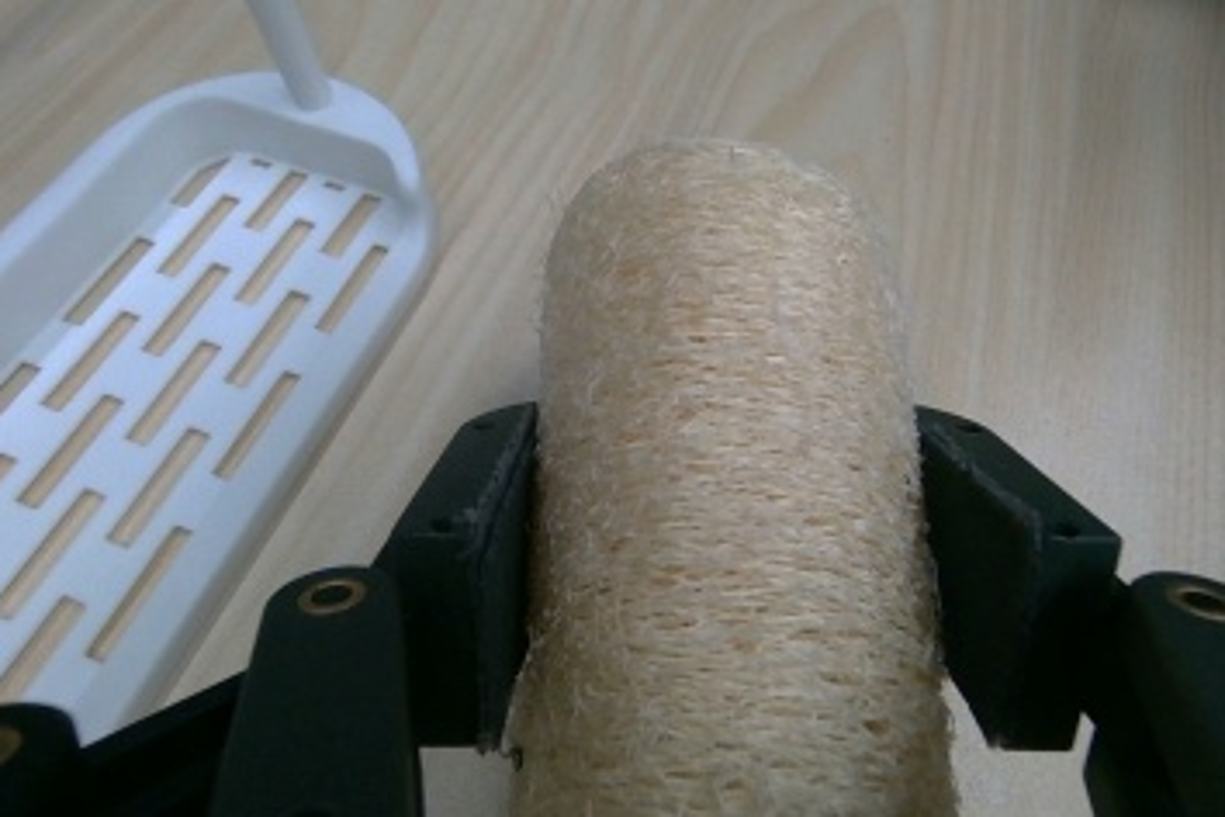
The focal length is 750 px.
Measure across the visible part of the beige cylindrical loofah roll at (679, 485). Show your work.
Actual size ≈ 3.7 cm
Edges: (542, 487), (919, 483)
Size in the image = √((919 - 542)² + (487 - 483)²) = 377 px
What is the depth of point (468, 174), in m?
0.164
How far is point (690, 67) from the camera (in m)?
0.183
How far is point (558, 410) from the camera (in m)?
0.075
